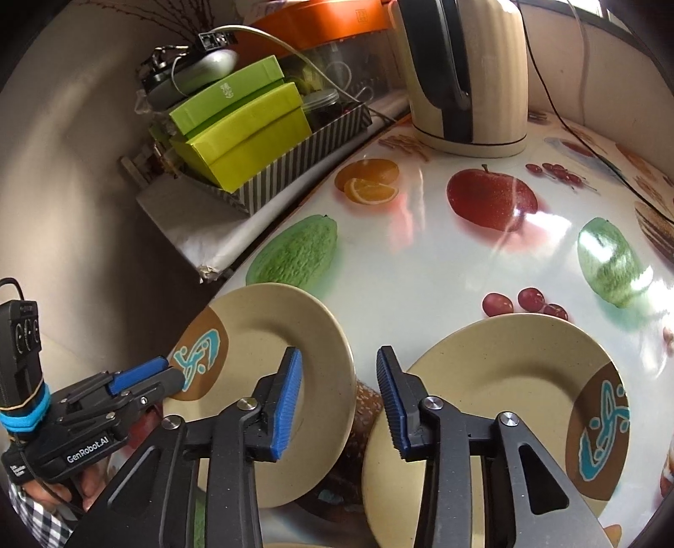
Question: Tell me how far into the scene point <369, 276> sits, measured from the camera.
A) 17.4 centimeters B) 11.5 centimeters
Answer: A

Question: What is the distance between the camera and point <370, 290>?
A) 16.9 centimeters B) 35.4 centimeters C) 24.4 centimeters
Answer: A

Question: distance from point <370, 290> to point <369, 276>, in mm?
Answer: 11 millimeters

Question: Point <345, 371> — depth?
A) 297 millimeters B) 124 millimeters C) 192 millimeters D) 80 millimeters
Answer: B

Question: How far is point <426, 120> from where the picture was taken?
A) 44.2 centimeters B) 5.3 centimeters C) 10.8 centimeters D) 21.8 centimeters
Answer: D

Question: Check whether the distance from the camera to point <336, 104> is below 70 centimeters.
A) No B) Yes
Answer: B

